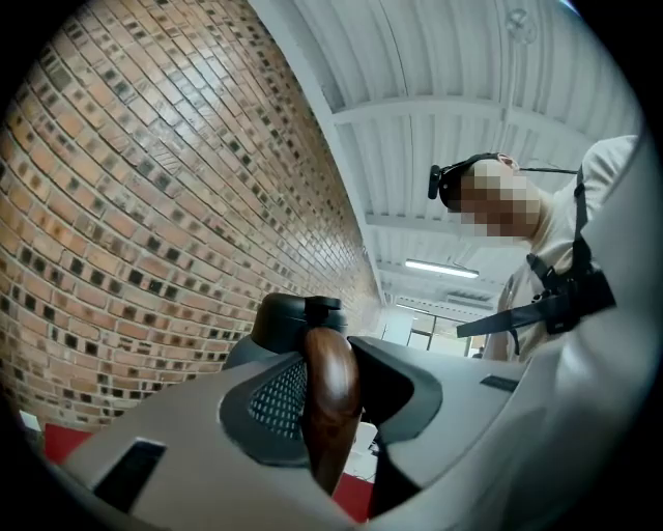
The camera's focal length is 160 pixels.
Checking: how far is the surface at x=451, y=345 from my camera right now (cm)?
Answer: The depth is 450.6 centimeters.
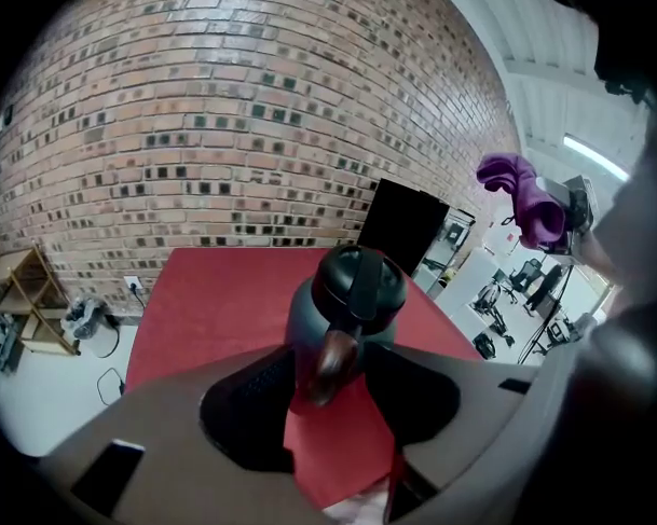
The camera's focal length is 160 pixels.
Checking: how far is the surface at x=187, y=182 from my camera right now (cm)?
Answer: The depth is 45.2 centimeters.
